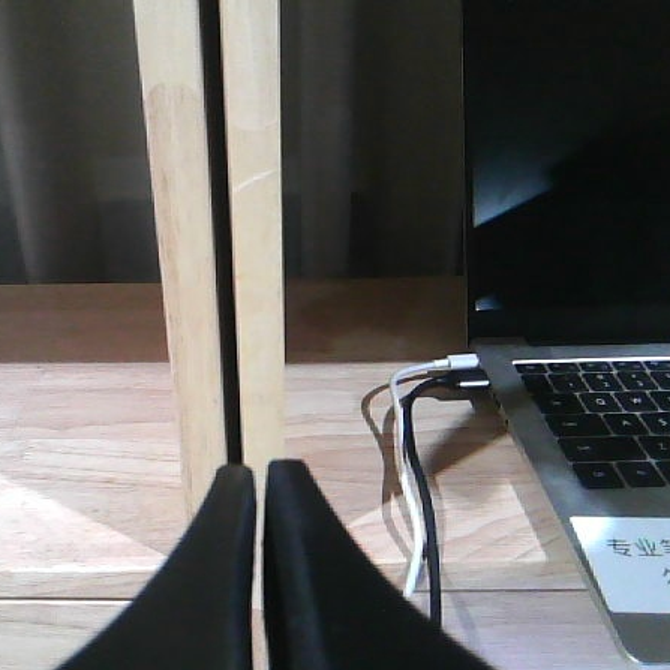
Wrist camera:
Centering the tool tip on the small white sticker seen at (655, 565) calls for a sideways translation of 16.2cm right.
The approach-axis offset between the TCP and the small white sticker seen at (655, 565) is 14.4cm.
